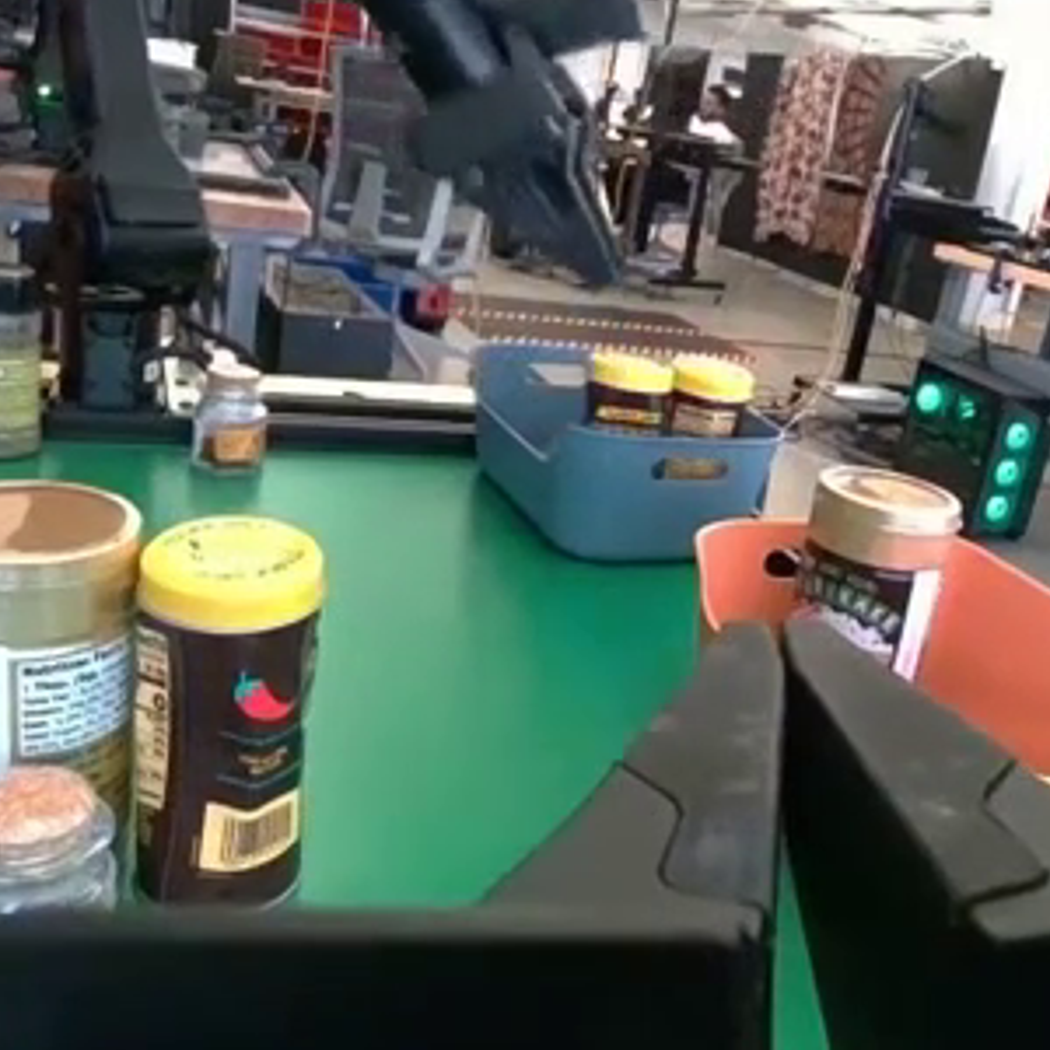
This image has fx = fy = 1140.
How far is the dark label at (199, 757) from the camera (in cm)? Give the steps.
True span: about 4.4 cm
Edges: (139, 755), (303, 762)
Span in pixels = sqrt((303 - 139)^2 + (762 - 755)^2) = 164 px
Distance = focal length * true span / span in pixels = 1140 * 4.4 / 164 = 30.6 cm
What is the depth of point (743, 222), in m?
5.136
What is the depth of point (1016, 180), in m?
4.487
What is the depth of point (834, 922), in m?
0.084
